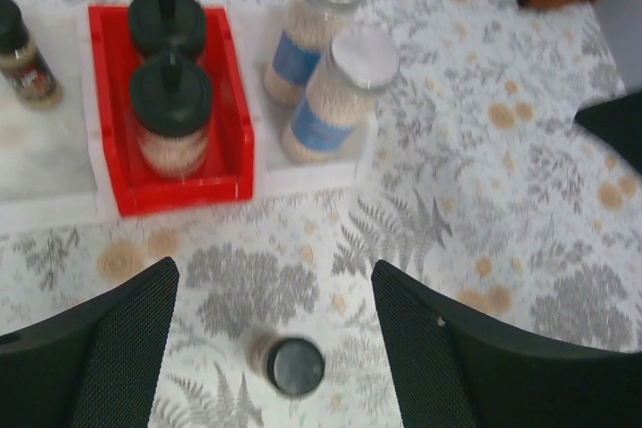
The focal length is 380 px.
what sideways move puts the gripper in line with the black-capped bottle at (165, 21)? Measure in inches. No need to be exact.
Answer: 4 in left.
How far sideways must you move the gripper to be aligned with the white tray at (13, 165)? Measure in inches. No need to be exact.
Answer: 10 in left.
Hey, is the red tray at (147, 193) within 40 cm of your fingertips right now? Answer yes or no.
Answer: Yes.
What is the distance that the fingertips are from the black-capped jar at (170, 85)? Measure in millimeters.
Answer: ~189 mm.
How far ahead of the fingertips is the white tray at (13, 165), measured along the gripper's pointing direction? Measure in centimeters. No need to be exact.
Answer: ~18 cm.
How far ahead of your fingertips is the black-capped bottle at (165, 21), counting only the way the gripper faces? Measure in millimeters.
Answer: ~228 mm.
